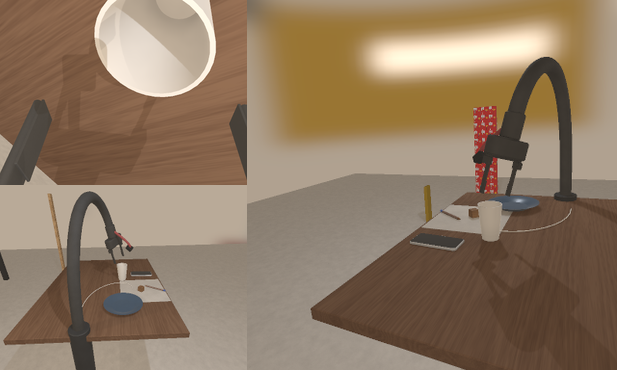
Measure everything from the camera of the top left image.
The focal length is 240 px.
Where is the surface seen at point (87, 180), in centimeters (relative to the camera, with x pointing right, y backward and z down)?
(-7.6, -51.7, 19.0)

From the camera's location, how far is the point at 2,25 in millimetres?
320

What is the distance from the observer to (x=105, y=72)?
1.016ft

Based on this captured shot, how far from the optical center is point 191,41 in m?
0.18

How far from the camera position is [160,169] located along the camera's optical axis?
404mm

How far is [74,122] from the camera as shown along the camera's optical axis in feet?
1.31

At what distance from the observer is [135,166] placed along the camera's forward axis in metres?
0.42

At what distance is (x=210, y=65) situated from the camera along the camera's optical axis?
13.2 cm

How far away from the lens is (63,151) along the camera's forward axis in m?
0.47

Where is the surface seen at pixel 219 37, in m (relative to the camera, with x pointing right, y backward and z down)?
(0.096, -0.230, -0.055)

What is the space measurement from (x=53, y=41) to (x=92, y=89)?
82 mm

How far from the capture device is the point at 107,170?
1.518ft

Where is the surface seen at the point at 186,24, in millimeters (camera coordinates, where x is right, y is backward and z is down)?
(58, -214, -63)
